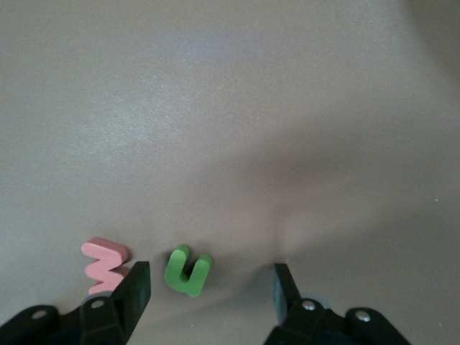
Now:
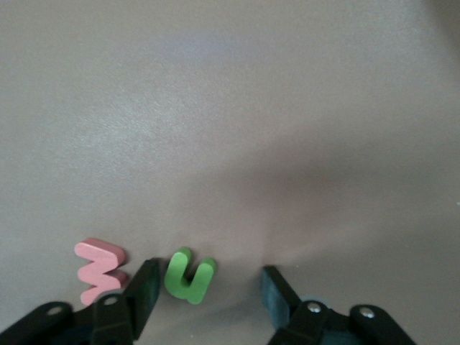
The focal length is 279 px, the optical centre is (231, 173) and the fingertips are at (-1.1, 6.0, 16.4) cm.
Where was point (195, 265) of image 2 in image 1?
[192, 261]
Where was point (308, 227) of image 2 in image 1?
[301, 223]
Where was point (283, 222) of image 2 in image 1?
[276, 219]
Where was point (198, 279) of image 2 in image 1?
[195, 274]
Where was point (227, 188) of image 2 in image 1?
[221, 189]
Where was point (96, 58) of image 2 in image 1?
[95, 70]
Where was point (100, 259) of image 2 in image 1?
[106, 258]
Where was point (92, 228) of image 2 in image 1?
[97, 229]
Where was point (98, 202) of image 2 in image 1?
[101, 205]
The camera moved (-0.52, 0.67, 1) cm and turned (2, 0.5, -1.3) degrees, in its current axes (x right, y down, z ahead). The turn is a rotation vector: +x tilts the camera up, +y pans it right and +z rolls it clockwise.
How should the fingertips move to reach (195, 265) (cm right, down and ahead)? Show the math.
In image 1: (192, 261)
Lens distortion: small
Corrected for the turn = (192, 261) rotated by (-2, -0.5, 1.3) degrees = (187, 271)
Disparity in x = 187 − 195 = -8 px, too small to triangulate
Estimated depth ≈ 15.3 cm
Right of the camera = (x − centre x) × depth / focal length = (195 − 231) × 15.3 / 279 = -2.0 cm
Down from the camera = (y − centre y) × depth / focal length = (265 − 173) × 15.3 / 279 = 5.0 cm
Offset = (right, down, depth) − fingertips = (-2.0, 5.0, 15.3) − (-1.1, 6.0, 16.4) = (-0.9, -1.0, -1.1) cm
Between the fingers? maybe
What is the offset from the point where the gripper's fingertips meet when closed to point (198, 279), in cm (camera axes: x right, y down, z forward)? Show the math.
In image 1: (195, 274)
Lens distortion: small
Corrected for the turn = (195, 274) rotated by (-2, -0.5, 1.3) degrees = (190, 284)
Disparity in x = 190 − 198 = -8 px, too small to triangulate
Estimated depth ≈ 14.6 cm
Right of the camera = (x − centre x) × depth / focal length = (198 − 231) × 14.6 / 279 = -1.7 cm
Down from the camera = (y − centre y) × depth / focal length = (279 − 173) × 14.6 / 279 = 5.5 cm
Offset = (right, down, depth) − fingertips = (-1.7, 5.5, 14.6) − (-1.1, 6.0, 16.4) = (-0.6, -0.5, -1.8) cm
Between the fingers? yes
